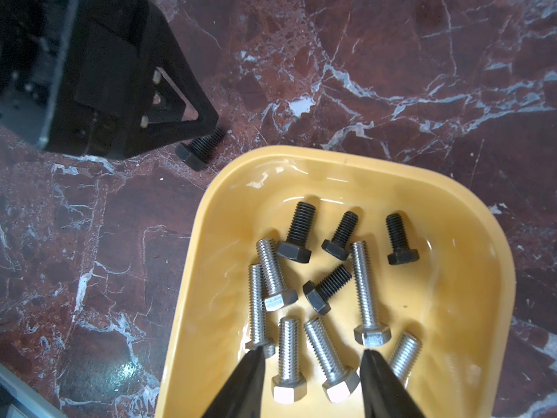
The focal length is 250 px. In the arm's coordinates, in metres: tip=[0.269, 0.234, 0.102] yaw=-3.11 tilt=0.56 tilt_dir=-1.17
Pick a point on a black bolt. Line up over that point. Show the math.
Black bolt: at (334, 246)
Going straight down, the gripper lands at: (339, 298)
Offset right in the picture: about -0.002 m
Offset up in the picture: about 0.038 m
Picture right, in the arm's axes = (cos(yaw), sin(yaw)) = (cos(-3.11), sin(-3.11)) = (-1.000, -0.032)
Picture up, in the arm's axes = (-sin(yaw), cos(yaw)) = (0.032, -1.000)
Move = offset right * picture right + offset up * picture up = -0.002 * (-1.000, -0.032) + 0.038 * (0.032, -1.000) = (0.003, -0.038) m
Target = tip + move = (0.269, 0.234) + (0.003, -0.038) = (0.272, 0.196) m
Length of the move = sqrt(0.003^2 + (-0.038)^2) = 0.038 m
Already lined up (within 0.02 m)? 0.038 >= 0.02, so no
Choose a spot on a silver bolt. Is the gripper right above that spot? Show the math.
Silver bolt: at (281, 298)
Going straight down, the gripper lands at: (339, 298)
Offset right in the picture: about -0.038 m
Offset up in the picture: about 0.004 m
Picture right, in the arm's axes = (cos(yaw), sin(yaw)) = (cos(-3.11), sin(-3.11)) = (-1.000, -0.032)
Picture up, in the arm's axes = (-sin(yaw), cos(yaw)) = (0.032, -1.000)
Move = offset right * picture right + offset up * picture up = -0.038 * (-1.000, -0.032) + 0.004 * (0.032, -1.000) = (0.038, -0.003) m
Target = tip + move = (0.269, 0.234) + (0.038, -0.003) = (0.307, 0.231) m
Length of the move = sqrt(0.038^2 + (-0.003)^2) = 0.038 m
Lined up (within 0.02 m)? 0.038 >= 0.02, so no
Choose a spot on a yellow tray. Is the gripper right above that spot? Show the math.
Yellow tray: at (446, 296)
Going straight down, the gripper lands at: (339, 298)
Offset right in the picture: about 0.070 m
Offset up in the picture: about 0.010 m
Picture right, in the arm's axes = (cos(yaw), sin(yaw)) = (cos(-3.11), sin(-3.11)) = (-1.000, -0.032)
Picture up, in the arm's axes = (-sin(yaw), cos(yaw)) = (0.032, -1.000)
Move = offset right * picture right + offset up * picture up = 0.070 * (-1.000, -0.032) + 0.010 * (0.032, -1.000) = (-0.070, -0.012) m
Target = tip + move = (0.269, 0.234) + (-0.070, -0.012) = (0.199, 0.222) m
Length of the move = sqrt((-0.070)^2 + (-0.012)^2) = 0.071 m
Lined up (within 0.02 m)? 0.071 >= 0.02, so no
